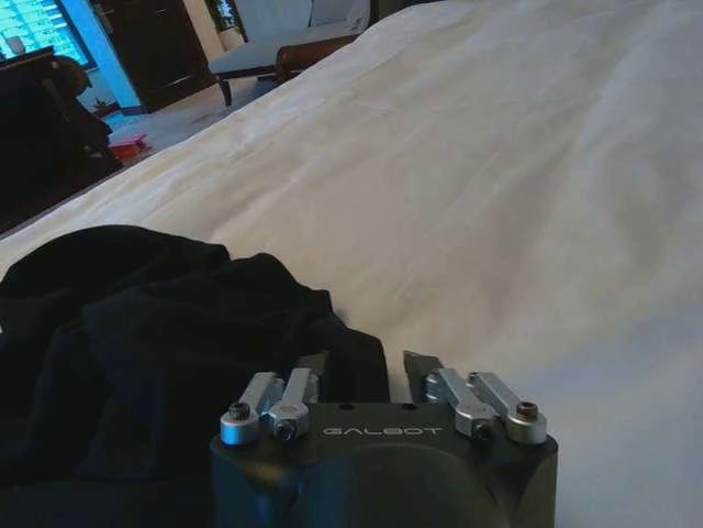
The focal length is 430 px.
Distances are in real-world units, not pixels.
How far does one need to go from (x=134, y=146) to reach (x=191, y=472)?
11.495 ft

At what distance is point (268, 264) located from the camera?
298 millimetres

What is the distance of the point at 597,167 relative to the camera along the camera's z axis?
1.122 feet

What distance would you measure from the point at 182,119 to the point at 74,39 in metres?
1.634

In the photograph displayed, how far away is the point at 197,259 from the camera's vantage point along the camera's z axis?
36.8 cm

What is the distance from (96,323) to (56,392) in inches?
1.55

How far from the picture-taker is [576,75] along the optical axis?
510 millimetres

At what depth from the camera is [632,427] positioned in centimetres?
18.8

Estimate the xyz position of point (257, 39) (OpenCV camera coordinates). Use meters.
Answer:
(-0.847, -2.162, 4.050)

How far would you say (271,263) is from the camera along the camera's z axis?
0.981ft

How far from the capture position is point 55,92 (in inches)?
108.56

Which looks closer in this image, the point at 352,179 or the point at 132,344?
the point at 132,344

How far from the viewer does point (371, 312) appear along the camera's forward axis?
0.947 ft

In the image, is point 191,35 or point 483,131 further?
point 191,35

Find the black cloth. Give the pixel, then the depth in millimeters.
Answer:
[165, 331], 223 millimeters

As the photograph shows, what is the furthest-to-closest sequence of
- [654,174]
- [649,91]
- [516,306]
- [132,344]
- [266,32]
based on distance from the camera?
[266,32], [649,91], [654,174], [516,306], [132,344]

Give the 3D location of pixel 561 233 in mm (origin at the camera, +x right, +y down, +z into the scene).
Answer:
(149, -23, 298)

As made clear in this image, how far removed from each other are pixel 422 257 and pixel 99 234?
0.248 meters
